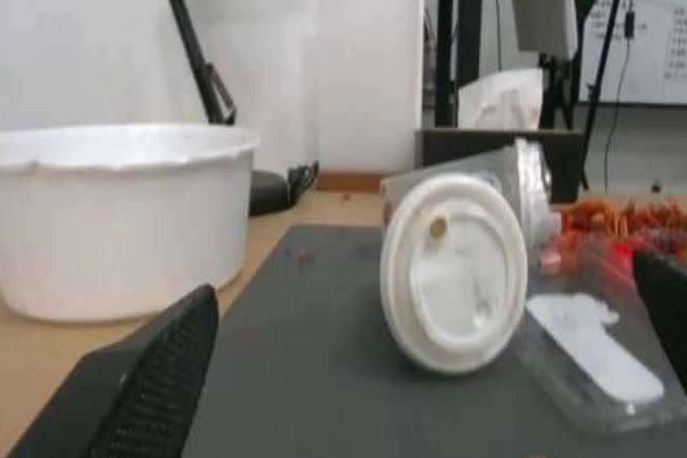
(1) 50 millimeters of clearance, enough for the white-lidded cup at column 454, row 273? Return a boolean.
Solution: false
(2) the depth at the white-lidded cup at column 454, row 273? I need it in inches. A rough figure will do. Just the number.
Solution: 11
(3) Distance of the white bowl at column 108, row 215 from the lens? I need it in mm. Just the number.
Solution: 335
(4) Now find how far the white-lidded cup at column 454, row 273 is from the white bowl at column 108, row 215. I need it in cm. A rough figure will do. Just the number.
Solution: 23
